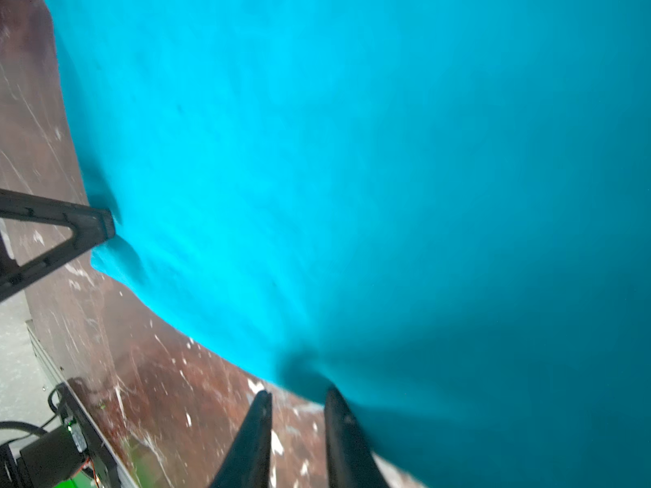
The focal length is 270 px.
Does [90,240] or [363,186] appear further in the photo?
[90,240]

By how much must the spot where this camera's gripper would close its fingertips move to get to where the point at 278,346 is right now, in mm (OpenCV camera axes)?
(-7, -15, 9)

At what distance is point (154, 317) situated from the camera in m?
0.165

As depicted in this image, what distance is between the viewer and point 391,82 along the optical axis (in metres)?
0.059

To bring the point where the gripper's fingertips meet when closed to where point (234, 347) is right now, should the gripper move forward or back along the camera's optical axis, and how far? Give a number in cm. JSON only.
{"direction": "forward", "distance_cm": 2.5}

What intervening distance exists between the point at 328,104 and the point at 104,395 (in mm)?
374

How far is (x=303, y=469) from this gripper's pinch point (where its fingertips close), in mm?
48

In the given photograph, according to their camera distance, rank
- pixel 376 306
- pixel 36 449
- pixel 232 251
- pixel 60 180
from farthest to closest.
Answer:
pixel 36 449 > pixel 60 180 > pixel 232 251 > pixel 376 306

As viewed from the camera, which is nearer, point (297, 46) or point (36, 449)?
point (297, 46)

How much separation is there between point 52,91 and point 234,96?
0.208 metres

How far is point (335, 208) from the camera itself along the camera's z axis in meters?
0.072

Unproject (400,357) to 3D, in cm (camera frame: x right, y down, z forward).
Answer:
(2.0, 2.9, 7.7)

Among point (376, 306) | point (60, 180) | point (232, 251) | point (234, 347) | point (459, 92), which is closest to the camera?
point (459, 92)

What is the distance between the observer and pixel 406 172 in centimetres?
6.3

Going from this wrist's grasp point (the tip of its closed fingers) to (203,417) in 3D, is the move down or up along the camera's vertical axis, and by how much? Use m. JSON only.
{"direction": "down", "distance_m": 0.047}

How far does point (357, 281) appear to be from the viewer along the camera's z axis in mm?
77

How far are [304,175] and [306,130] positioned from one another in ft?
0.034

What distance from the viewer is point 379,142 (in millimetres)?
63

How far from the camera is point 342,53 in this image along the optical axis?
6.1 cm

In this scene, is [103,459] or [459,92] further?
[103,459]

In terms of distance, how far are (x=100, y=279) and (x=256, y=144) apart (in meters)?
0.215

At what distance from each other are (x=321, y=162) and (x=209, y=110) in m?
0.042

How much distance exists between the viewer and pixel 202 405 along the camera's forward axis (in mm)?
157

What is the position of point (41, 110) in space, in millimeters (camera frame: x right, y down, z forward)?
(-229, -102, 198)

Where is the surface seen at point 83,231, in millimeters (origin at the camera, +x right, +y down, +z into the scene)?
(-127, -6, 131)

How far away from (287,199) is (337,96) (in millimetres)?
27

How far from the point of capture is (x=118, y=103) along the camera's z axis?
4.34 inches
